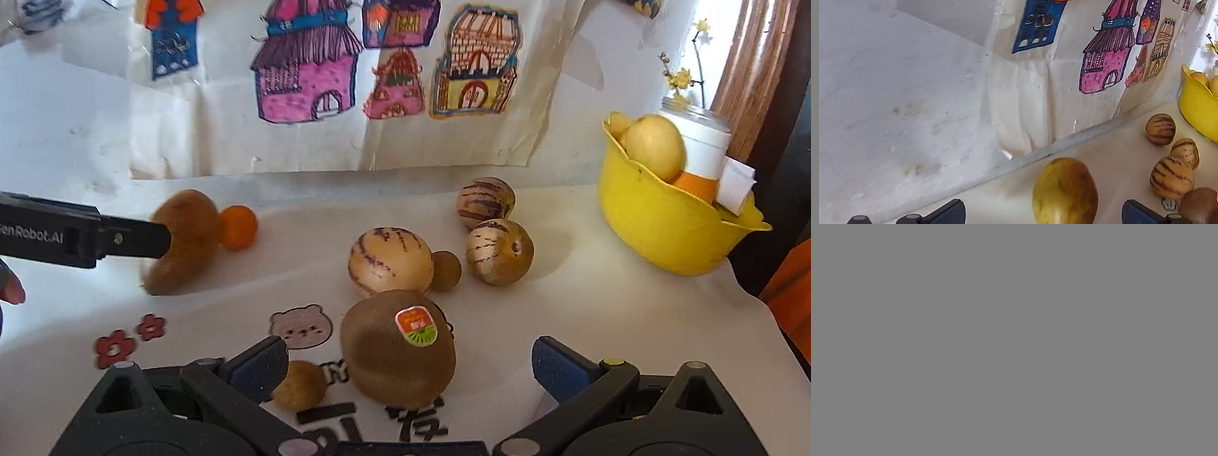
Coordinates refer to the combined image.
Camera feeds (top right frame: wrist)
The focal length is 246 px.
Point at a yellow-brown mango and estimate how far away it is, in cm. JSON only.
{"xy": [1064, 204], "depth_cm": 16.3}
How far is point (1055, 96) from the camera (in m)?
0.198
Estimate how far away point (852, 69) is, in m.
0.089
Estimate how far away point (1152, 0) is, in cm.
21.2
